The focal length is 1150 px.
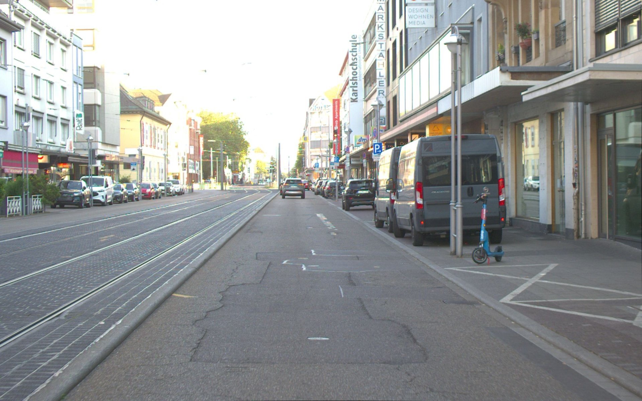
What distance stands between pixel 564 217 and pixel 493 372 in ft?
68.1

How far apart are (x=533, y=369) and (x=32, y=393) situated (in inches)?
159

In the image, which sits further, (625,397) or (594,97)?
(594,97)

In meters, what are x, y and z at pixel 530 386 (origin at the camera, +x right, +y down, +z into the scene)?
(1.59, 1.42, 8.62)

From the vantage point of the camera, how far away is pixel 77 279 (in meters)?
16.5

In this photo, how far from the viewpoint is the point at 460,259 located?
21.7 metres

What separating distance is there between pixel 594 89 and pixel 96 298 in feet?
39.0

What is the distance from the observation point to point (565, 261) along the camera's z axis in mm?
20501

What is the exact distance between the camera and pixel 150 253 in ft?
72.0

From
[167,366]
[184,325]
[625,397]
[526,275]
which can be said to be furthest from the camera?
[526,275]

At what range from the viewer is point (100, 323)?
37.3 ft

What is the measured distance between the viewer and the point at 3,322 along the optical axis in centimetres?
1152

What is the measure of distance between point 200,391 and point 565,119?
2254 centimetres

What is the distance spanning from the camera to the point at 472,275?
730 inches

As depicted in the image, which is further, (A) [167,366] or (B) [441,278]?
(B) [441,278]

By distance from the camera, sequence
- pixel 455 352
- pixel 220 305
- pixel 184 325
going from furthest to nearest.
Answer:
pixel 220 305, pixel 184 325, pixel 455 352

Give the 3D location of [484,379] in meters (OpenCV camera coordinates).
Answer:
(1.29, 1.41, 8.90)

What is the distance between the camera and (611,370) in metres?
9.18

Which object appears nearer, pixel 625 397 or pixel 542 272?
pixel 625 397

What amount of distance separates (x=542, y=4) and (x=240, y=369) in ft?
84.7

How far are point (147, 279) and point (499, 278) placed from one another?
5.40 metres

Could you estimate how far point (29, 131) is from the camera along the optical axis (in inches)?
2670

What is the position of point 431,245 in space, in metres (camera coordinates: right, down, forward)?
(2.54, 1.11, 25.87)
